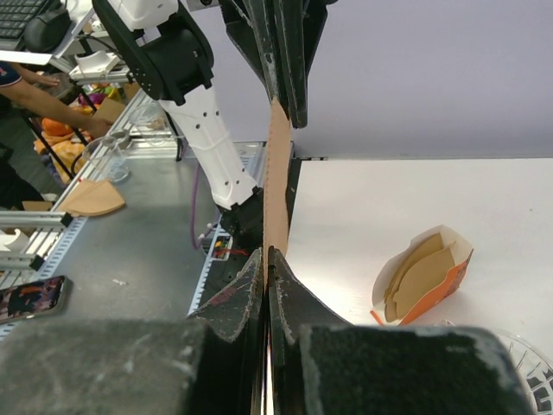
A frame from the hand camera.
How much further away from here is the surface at x=538, y=369 than the surface at x=289, y=297? Roughly is fine.
0.21 m
Need to know the nearer one: the surface at x=187, y=27 or the surface at x=80, y=18.
the surface at x=187, y=27
Tell me the distance between the camera and the surface at x=111, y=188. Roughly is fine.
0.86 m
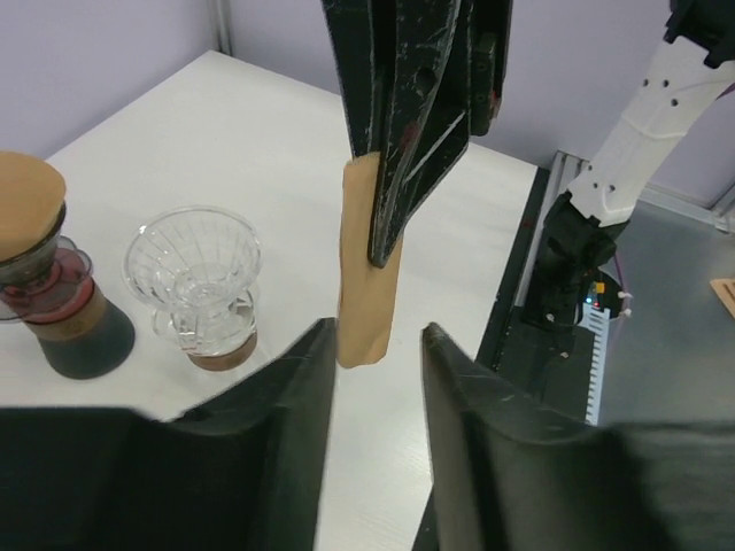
How much further away from here is the surface at x=16, y=309 than the surface at x=351, y=309? Roughly is fine.
0.18 m
Need to know the nearer one: the surface at x=442, y=440 or the surface at x=666, y=511.
the surface at x=666, y=511
Tell me the distance between the camera and the surface at x=635, y=238. Roughly is fine.
0.73 m
